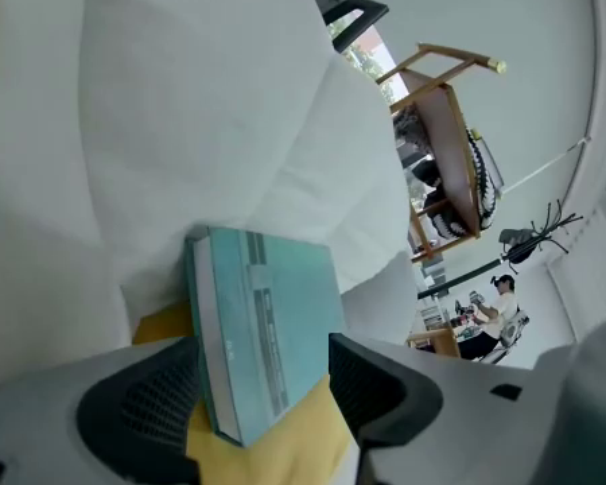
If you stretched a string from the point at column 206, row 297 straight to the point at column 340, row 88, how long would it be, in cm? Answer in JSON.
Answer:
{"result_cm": 28.6}
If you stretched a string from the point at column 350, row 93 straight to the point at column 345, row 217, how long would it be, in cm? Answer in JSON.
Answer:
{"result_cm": 19.8}
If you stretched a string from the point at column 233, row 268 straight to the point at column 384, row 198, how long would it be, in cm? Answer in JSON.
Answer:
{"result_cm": 35.6}
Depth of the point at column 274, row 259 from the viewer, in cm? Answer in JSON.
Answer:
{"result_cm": 21.3}
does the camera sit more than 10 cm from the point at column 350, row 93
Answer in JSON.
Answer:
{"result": true}
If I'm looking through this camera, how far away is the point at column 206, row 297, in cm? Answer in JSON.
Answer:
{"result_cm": 14.4}
